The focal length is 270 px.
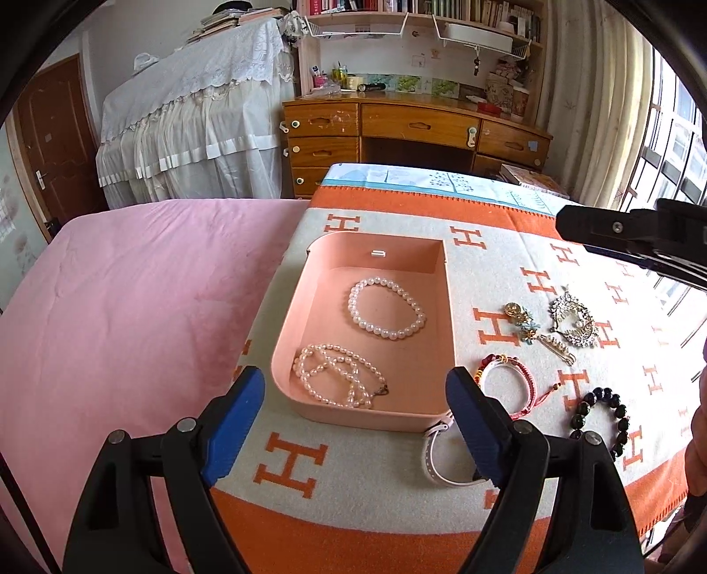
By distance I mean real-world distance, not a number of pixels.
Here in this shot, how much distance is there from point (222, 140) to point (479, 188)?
3.717 feet

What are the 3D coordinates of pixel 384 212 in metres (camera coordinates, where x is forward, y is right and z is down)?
(0.383, 0.048, -0.127)

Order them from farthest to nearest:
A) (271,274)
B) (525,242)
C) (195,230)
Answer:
(195,230) > (271,274) > (525,242)

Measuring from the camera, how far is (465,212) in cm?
38.6

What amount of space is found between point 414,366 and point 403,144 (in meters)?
1.21

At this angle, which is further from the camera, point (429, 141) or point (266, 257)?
point (429, 141)

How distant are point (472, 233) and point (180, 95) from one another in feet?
4.97

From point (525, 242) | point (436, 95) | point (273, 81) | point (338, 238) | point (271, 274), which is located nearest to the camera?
point (338, 238)

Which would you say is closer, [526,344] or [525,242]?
[526,344]

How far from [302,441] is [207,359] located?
26.4 cm

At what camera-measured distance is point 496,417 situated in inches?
2.87

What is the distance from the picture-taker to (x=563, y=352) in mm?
219

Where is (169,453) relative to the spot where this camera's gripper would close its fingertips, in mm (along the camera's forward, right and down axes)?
(-75, -52, 9)

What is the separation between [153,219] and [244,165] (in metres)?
0.58

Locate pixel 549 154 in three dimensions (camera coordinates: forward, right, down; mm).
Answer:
(835, 869, -640)

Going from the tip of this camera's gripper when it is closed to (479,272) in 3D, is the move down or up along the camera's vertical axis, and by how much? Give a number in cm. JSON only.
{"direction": "up", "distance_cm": 6.7}

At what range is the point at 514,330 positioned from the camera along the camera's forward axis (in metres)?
0.24

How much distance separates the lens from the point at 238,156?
106.7 centimetres

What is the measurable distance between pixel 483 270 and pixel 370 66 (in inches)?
59.68

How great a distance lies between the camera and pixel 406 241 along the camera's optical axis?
267mm

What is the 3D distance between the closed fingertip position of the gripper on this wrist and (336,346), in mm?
104

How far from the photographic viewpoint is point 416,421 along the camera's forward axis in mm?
161

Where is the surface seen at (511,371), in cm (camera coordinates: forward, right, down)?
(21.3, 14.6, 6.6)

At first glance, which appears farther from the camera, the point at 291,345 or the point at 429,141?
the point at 429,141

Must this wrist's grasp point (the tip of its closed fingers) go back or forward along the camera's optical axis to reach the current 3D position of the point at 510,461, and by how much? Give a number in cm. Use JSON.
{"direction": "back", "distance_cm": 7.2}

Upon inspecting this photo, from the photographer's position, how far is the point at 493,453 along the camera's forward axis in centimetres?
6.4

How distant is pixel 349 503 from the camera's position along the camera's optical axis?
0.15 m
